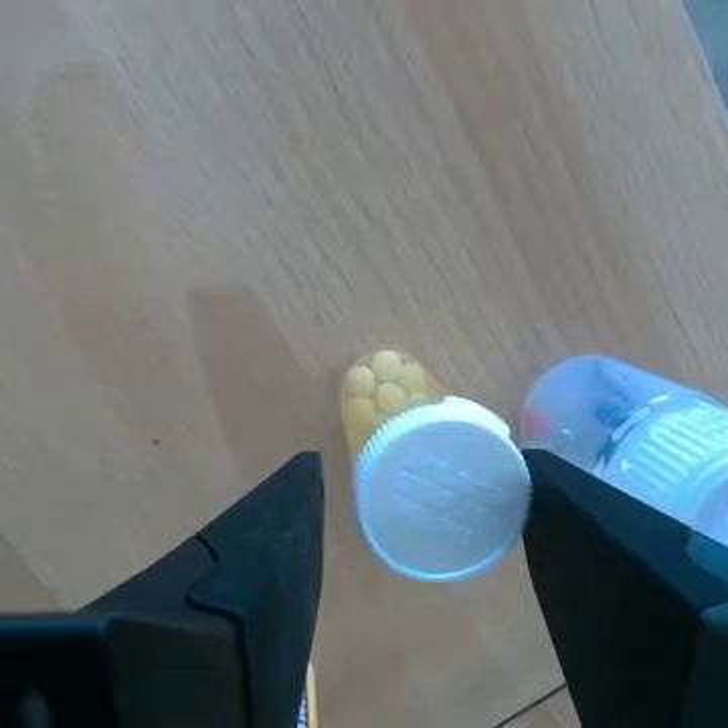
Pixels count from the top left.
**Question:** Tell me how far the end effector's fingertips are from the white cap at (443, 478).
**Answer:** approximately 1.5 centimeters

